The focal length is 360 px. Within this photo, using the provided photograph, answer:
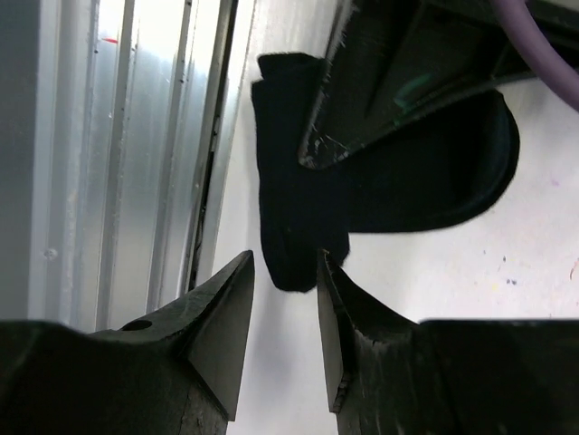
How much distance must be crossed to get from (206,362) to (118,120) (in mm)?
158

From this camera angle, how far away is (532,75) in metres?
0.136

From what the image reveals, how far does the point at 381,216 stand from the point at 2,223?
21.5 centimetres

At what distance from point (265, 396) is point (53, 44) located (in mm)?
236

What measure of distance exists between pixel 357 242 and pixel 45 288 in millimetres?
186

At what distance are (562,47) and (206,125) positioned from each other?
160mm

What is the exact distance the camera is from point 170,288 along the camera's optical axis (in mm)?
213

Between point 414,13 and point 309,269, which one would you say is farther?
point 309,269

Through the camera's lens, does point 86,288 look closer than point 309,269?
No

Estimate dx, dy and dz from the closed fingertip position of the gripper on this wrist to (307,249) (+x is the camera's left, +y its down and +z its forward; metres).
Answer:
(-0.010, -0.001, 0.030)

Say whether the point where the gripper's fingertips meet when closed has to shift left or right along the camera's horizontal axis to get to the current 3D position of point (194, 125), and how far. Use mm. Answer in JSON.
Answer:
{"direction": "left", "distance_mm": 50}

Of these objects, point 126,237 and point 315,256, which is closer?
point 315,256

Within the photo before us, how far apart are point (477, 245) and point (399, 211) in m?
0.055

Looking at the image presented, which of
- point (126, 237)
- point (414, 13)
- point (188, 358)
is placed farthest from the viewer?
point (126, 237)

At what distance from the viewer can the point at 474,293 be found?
8.52 inches

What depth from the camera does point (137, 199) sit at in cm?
20.0

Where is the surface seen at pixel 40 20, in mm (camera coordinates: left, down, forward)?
(129, -98, 176)

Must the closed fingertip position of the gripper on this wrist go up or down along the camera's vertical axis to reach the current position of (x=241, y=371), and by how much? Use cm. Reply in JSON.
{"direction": "down", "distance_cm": 3.6}

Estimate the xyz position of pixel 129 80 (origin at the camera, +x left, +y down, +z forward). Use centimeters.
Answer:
(8.8, -7.1, 18.5)

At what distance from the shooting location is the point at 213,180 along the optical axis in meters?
0.200

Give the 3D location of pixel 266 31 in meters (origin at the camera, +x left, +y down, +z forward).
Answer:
(0.016, -0.096, 0.183)

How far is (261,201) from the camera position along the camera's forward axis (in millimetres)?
179

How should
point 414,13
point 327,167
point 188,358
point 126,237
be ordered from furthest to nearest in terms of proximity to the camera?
point 126,237, point 327,167, point 414,13, point 188,358

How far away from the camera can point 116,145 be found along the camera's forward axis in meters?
0.193

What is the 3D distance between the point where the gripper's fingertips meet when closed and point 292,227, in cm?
3.1

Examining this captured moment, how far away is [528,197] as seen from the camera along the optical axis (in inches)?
8.02

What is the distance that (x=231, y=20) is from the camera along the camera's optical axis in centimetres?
18.2
